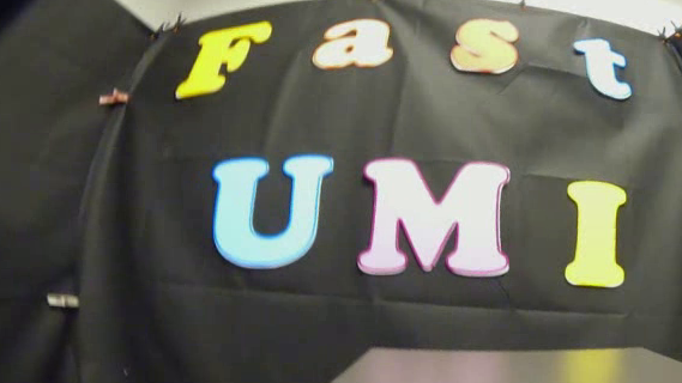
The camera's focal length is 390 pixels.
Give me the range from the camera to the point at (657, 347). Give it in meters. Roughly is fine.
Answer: Approximately 0.67 m.
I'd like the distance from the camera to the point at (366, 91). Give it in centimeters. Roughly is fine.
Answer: Somewhere near 108 cm.
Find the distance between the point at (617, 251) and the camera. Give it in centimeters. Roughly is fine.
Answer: 79 cm or so.
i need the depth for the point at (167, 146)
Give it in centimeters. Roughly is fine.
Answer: I'd estimate 116 cm.
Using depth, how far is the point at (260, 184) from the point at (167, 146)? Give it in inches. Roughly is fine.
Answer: About 16 in, straight-line.
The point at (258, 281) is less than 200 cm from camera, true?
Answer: yes
